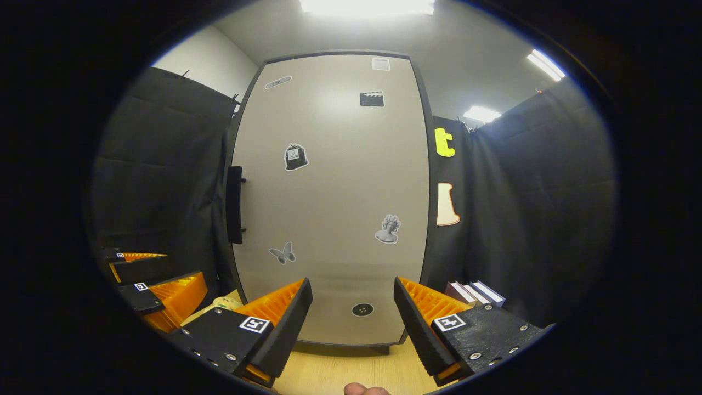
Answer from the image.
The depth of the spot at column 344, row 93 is 0.274 m.
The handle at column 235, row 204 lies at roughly 0.258 m from the camera.
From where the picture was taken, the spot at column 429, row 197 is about 0.272 m away.
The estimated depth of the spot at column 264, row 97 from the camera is 0.285 m.
